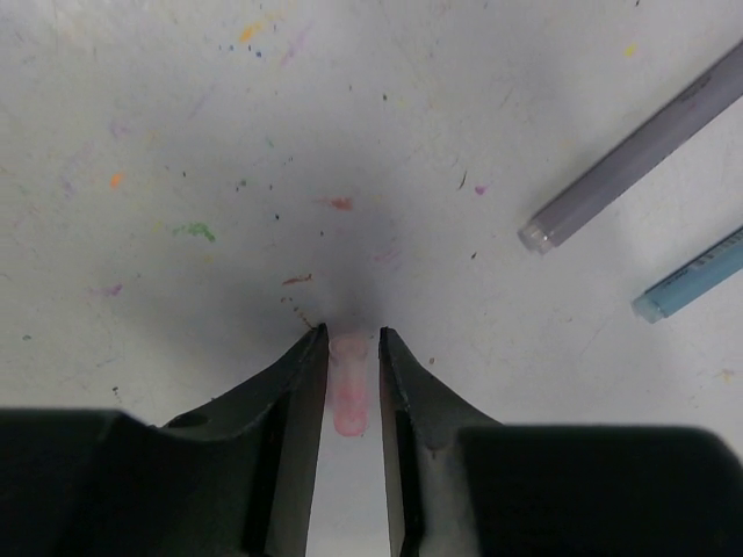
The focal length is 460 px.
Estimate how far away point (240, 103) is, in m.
0.11
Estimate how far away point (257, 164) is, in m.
0.12
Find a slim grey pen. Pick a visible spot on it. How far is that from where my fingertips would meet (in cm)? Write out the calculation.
Where the fingertips would meet: at (351, 335), depth ~ 14.9 cm
Slim grey pen: at (715, 89), depth ~ 12.9 cm
Forward = object depth - fingertip depth = 12.9 - 14.9 = -2.0 cm
Right of the fingertips ~ 10.5 cm
Down from the fingertips ~ -7.3 cm
Straight-line distance = sqrt(forward**2 + right**2 + down**2) = sqrt((-2.0)**2 + 10.5**2 + (-7.3)**2) = 12.9 cm
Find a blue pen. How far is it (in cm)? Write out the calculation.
Position in the image: (721, 261)
Opposite edges: (686, 266), (704, 292)
Span in pixels = sqrt((704 - 686)**2 + (292 - 266)**2) = 32 px
Physical span ~ 1.2 cm
Distance from the camera = focal length * physical span / span in pixels = 460 * 1.2 / 32 = 17.2 cm
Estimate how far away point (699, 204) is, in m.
0.16
